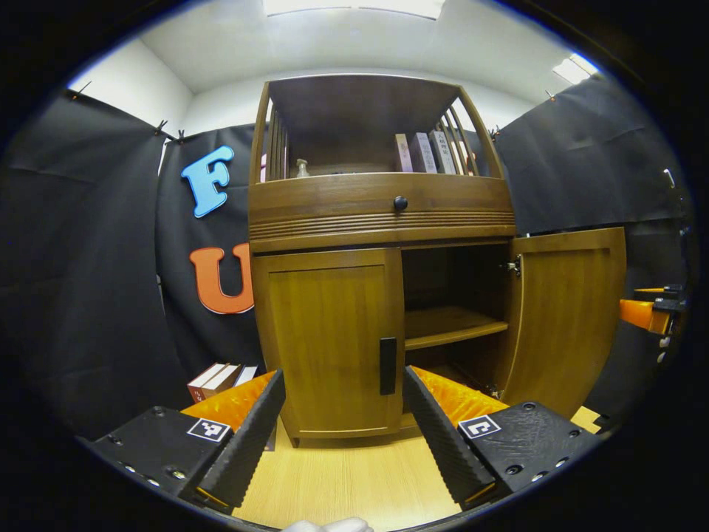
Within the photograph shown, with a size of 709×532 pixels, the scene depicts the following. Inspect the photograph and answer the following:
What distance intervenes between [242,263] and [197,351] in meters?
0.48

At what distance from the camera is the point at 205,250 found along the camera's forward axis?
77.9cm

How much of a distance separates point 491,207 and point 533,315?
0.26 meters

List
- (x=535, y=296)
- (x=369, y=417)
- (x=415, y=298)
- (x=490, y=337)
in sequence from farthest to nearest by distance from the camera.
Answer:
(x=415, y=298) > (x=490, y=337) > (x=369, y=417) > (x=535, y=296)

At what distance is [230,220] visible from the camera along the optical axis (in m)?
0.80

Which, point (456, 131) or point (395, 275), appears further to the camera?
point (456, 131)

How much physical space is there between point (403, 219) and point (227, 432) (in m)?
0.40

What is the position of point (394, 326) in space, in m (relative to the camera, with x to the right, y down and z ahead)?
(0.072, 0.123, 0.404)

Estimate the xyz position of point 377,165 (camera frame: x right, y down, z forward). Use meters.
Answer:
(0.086, -0.410, 0.781)

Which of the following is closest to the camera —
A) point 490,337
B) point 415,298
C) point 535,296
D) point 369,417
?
point 535,296

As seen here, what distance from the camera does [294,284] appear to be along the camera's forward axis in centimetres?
38.8

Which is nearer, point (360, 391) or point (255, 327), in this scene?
point (360, 391)

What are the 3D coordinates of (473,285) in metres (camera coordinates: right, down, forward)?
(0.330, 0.060, 0.598)

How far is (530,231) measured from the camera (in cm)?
87.1

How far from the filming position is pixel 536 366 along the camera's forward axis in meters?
0.33

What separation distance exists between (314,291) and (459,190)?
0.35 meters

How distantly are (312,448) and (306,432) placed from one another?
12.8cm

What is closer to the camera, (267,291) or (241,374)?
(267,291)

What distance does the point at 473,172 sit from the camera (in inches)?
20.34

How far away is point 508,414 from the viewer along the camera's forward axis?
64 mm

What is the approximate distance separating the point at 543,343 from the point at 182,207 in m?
1.23

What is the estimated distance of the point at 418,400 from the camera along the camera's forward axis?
0.373 ft

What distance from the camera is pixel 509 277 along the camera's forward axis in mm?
430
